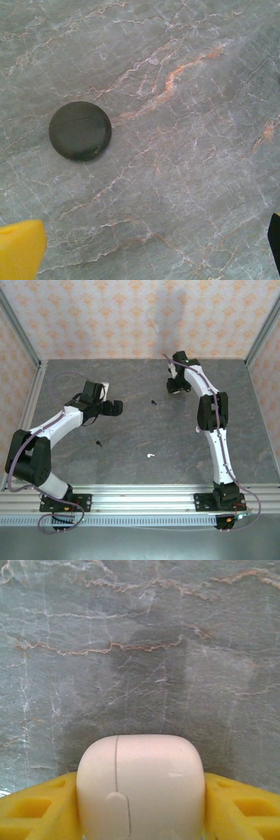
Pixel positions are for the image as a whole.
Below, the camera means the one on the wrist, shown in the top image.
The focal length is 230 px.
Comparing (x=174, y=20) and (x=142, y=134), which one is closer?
(x=142, y=134)

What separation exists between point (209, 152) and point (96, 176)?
106 mm

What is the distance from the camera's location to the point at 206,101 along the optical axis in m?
0.226

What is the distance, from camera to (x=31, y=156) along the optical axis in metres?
0.192

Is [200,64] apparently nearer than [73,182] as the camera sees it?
No

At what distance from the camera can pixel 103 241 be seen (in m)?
0.186

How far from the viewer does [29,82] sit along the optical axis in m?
0.206

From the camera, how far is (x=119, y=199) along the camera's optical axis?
0.639 feet

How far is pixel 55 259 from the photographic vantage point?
17.9 cm

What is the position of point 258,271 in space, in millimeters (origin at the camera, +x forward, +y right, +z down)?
(197, 105, 117)

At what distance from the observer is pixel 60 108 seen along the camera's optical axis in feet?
0.615

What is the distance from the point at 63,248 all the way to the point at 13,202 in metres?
0.053

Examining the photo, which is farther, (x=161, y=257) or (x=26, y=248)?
(x=161, y=257)

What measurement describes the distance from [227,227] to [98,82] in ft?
0.579

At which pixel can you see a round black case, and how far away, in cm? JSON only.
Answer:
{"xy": [80, 130], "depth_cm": 18.4}

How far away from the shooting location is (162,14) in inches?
9.50

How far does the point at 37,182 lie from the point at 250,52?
0.250 meters

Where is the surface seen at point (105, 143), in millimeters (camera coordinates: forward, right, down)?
(190, -28, 3)
